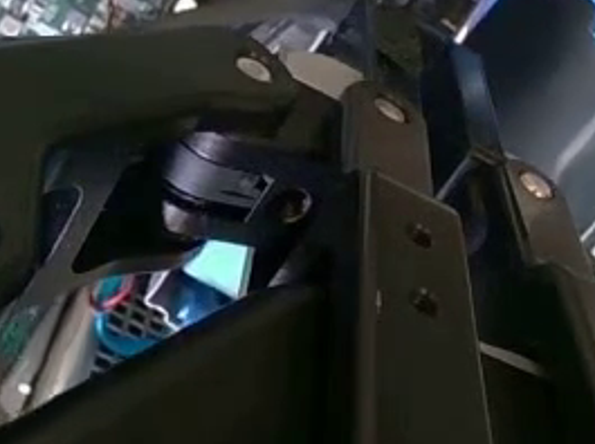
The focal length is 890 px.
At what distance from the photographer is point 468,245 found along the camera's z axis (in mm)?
116

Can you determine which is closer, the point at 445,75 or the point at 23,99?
the point at 23,99

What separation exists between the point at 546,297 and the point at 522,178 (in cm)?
3.1

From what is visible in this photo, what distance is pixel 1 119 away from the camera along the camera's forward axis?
8.3 centimetres

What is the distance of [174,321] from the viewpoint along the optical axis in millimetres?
202

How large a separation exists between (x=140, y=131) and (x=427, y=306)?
3.5 centimetres

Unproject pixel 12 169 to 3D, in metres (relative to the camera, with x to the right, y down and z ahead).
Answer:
(-0.024, -0.005, 0.079)

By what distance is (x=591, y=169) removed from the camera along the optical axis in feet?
0.657

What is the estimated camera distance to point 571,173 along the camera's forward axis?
20.7 cm

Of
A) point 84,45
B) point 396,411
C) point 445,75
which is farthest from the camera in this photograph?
point 445,75

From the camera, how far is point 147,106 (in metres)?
0.095

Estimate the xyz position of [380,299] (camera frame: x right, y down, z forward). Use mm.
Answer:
(8, 7, 81)

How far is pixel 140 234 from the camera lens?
0.111 meters

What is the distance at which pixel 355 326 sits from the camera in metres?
0.078

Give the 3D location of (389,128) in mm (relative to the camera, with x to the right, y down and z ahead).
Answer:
(12, -12, 117)

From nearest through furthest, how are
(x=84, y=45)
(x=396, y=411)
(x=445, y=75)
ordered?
1. (x=396, y=411)
2. (x=84, y=45)
3. (x=445, y=75)

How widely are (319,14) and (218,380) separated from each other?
0.102 meters

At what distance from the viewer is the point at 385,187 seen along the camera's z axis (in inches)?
3.88

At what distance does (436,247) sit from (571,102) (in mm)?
143

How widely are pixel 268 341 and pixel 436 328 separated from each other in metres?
0.015

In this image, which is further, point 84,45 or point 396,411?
point 84,45
